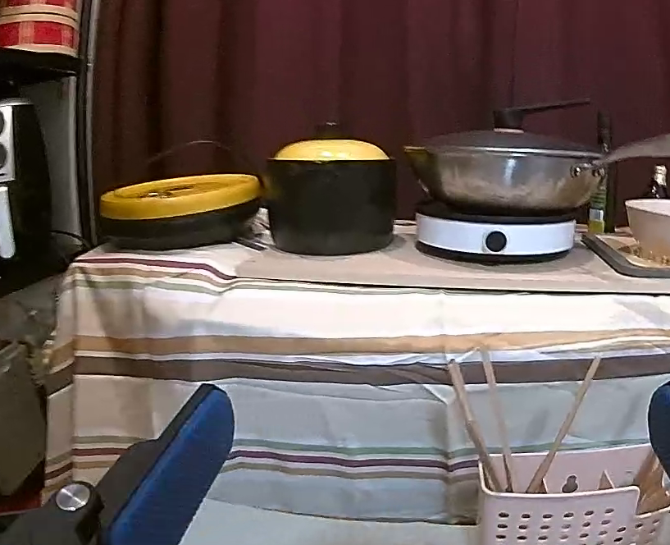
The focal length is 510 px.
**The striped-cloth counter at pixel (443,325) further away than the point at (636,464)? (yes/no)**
yes

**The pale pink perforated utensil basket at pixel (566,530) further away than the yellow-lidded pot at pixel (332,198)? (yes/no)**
no

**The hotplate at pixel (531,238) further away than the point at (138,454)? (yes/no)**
yes

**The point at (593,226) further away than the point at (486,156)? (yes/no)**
yes

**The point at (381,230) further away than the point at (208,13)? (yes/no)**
no

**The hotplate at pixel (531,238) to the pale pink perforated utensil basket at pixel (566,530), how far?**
15.8 inches

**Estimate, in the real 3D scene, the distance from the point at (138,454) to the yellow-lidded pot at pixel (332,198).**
26.2 inches

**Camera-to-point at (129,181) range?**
44.4 inches

